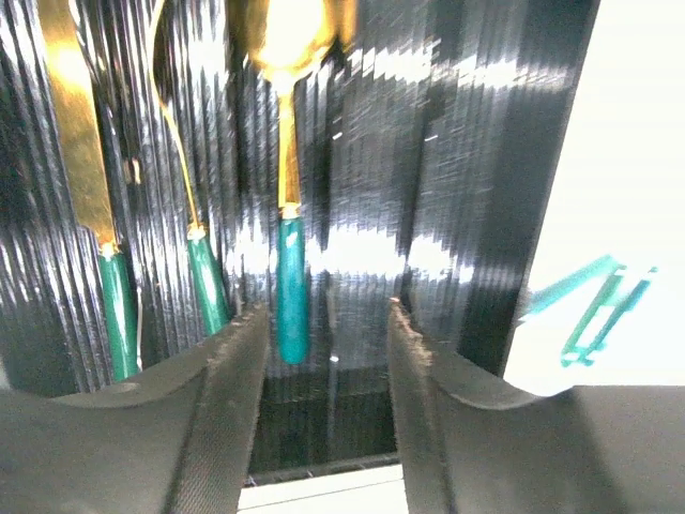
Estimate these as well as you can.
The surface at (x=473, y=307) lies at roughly twenty-three centimetres from the camera.
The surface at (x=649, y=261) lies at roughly twenty-six centimetres from the camera.
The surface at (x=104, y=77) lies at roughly sixteen centimetres from the camera.
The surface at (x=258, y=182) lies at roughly nineteen centimetres from the camera.
